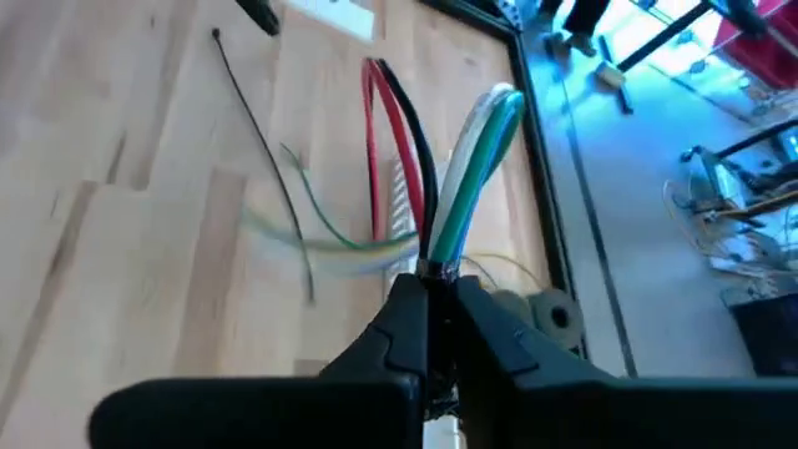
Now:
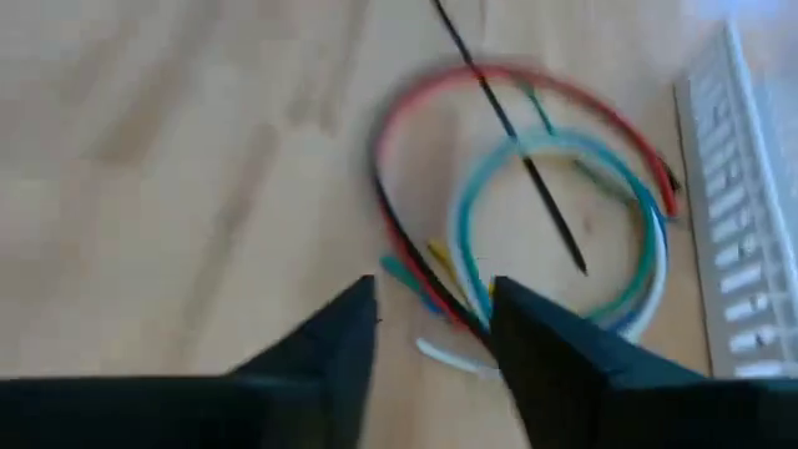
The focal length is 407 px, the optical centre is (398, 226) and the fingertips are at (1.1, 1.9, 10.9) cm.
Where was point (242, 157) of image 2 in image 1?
[64, 208]
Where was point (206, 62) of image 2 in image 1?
[21, 113]
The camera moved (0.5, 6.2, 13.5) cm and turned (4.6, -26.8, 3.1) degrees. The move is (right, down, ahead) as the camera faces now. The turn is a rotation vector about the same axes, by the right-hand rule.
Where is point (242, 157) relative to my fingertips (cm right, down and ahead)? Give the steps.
In image 1: (64, 208)
Lens distortion: small
Corrected for the turn = (64, 208) rotated by (-4.6, 26.8, -3.1) degrees = (307, 251)
Shift in y = 251 - 157 = 94 px
Pixels from centre = 251 - 226 = 25 px
Depth = (focal length * move down - pixels from centre * move ahead) / shift = (407 * 6.2 - 25 * 13.5) / 94 = (2523.4 - 337.5) / 94 = 2185.9 / 94 = 23.3 cm
Right of the camera = (x - centre x) * depth / focal length = (242 - 398) * 23.3 / 407 = -8.9 cm
Down from the camera = (y - centre y) * depth / focal length = (157 - 226) * 23.3 / 407 = -4.0 cm
Offset = (right, down, depth) - fingertips = (-8.9, -4.0, 23.3) - (1.1, 1.9, 10.9) = (-10.0, -5.9, 12.4) cm
Would the fingertips close on that exact spot? no
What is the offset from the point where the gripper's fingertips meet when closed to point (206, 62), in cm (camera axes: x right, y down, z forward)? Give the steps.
In image 1: (21, 113)
Lens distortion: small
Corrected for the turn = (21, 113) rotated by (-4.6, 26.8, -3.1) degrees = (281, 181)
Shift in y = 181 - 62 = 119 px
Pixels from centre = 181 - 226 = -45 px
Depth = (focal length * move down - pixels from centre * move ahead) / shift = (407 * 6.2 - (-45) * 13.5) / 119 = (2523.4 - (-607.5)) / 119 = 3130.9 / 119 = 26.3 cm
Right of the camera: about -12.6 cm
Down from the camera: about -10.7 cm
Offset = (right, down, depth) - fingertips = (-12.6, -10.7, 26.3) - (1.1, 1.9, 10.9) = (-13.7, -12.6, 15.4) cm
Would the fingertips close on that exact spot? no
